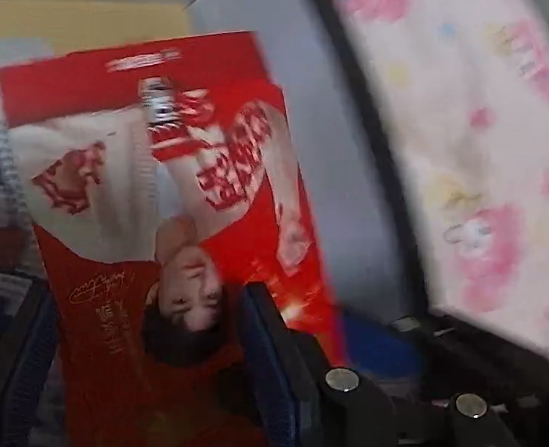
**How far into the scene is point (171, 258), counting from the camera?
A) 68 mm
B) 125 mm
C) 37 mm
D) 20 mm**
B

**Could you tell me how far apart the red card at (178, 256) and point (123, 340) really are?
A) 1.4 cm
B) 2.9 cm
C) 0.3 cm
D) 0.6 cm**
B

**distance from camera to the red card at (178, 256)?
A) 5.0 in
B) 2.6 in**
A

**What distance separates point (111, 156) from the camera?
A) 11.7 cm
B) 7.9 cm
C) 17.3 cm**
A

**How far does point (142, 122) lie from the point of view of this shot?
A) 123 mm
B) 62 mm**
A

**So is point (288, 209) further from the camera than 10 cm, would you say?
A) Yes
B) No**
A

